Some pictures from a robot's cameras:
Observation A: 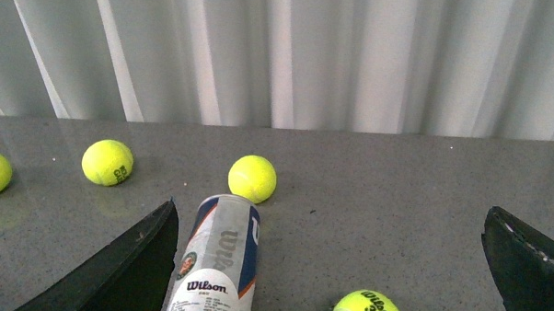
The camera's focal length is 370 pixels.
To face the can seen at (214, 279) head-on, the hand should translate 7.9 cm left and 20.3 cm down.
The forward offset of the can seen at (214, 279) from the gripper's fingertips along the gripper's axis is 13.6 cm.
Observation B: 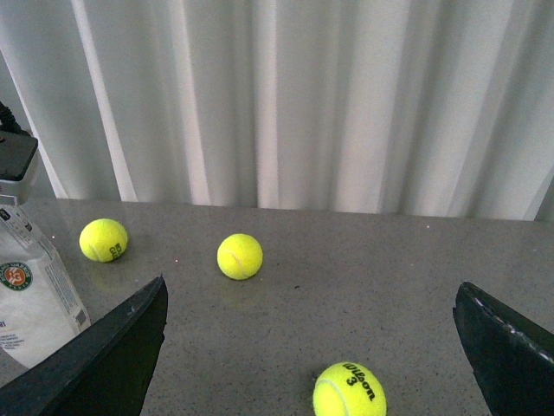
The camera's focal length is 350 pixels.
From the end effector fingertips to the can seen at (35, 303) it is 29.4 cm.
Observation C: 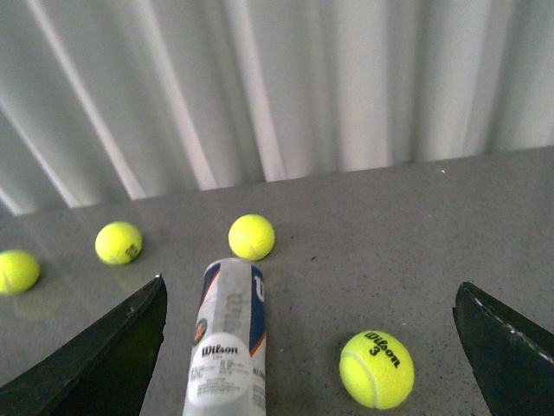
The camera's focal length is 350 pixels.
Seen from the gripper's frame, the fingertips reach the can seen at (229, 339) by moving 5.4 cm left, 20.1 cm down and 14.9 cm forward.
